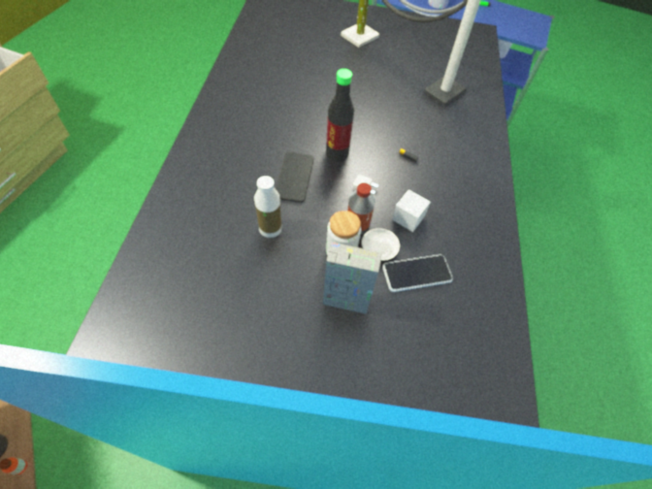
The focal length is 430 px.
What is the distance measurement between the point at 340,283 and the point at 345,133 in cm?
40.2

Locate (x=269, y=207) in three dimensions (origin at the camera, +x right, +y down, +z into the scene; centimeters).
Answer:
(-11.1, -7.4, 86.0)

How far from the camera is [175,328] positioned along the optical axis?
829mm

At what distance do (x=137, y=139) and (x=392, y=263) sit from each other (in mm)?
1894

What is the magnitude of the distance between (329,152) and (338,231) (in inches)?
12.17

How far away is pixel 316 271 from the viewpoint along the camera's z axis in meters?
0.91

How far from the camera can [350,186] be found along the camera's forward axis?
1038 mm

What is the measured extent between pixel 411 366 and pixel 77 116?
235.3 cm

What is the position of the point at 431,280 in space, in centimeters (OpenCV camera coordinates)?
(22.3, 7.7, 89.6)

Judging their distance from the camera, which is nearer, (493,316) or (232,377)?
(232,377)

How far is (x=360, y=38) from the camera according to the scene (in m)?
1.35

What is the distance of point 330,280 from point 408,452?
0.31 metres

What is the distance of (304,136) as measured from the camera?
1124 mm

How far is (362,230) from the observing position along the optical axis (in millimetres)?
949

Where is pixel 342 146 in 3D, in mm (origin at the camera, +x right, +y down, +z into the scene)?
(42, -237, 1038)

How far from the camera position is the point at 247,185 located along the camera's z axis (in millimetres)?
1025

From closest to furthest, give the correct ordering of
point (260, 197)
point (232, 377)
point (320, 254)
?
point (232, 377) → point (260, 197) → point (320, 254)

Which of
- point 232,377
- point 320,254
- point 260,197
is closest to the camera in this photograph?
point 232,377

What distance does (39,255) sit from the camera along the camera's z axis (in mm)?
1923

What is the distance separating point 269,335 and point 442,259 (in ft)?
1.31

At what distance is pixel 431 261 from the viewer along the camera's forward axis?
3.027 feet
